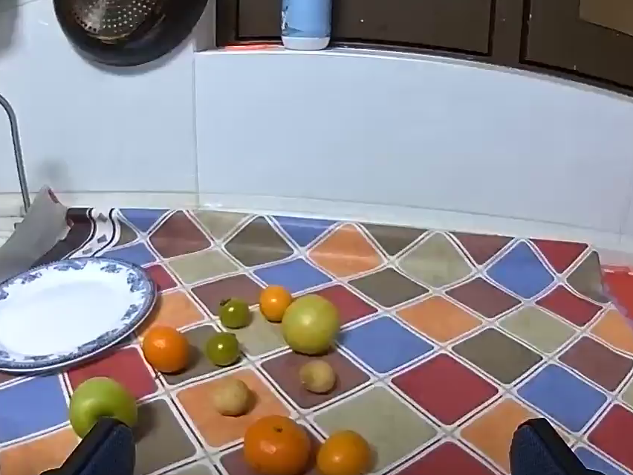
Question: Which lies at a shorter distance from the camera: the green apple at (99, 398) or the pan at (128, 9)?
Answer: the green apple

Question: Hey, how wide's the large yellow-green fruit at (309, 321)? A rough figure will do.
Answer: 0.05 meters

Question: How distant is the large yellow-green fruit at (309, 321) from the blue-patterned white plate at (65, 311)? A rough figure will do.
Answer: 0.26 meters

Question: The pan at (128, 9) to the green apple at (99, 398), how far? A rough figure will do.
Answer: 0.43 meters

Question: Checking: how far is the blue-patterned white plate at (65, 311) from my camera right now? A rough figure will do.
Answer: 0.43 meters

